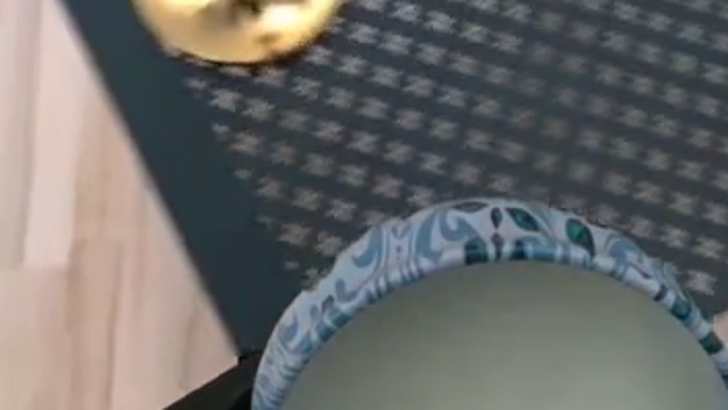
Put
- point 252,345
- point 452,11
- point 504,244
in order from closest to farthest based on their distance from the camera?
point 504,244
point 252,345
point 452,11

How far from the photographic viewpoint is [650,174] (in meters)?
0.207

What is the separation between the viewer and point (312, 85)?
21.5 centimetres

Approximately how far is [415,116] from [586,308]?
145 millimetres

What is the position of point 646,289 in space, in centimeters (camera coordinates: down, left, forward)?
(0.9, -3.1, 7.0)

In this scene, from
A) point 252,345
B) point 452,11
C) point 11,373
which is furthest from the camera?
point 11,373

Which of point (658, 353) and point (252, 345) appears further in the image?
point (252, 345)

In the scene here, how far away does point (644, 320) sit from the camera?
73 millimetres

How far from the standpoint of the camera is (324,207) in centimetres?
20.7

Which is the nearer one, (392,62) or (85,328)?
(392,62)

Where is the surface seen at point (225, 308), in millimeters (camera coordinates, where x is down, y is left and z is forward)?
(31, 41, 202)

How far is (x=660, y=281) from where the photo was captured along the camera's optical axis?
71 mm

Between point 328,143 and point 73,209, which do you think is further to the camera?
point 73,209

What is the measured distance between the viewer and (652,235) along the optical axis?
0.663ft

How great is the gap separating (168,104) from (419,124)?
3.08 inches

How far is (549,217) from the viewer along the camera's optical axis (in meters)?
0.075

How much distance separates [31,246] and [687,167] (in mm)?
305

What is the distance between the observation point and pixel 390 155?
210 millimetres

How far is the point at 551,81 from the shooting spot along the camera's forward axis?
0.215 m

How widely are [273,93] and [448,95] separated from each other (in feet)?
0.180

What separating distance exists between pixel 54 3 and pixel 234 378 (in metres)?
0.340

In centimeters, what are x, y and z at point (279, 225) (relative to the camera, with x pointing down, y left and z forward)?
(0.7, 2.5, 20.7)

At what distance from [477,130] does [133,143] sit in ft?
0.351
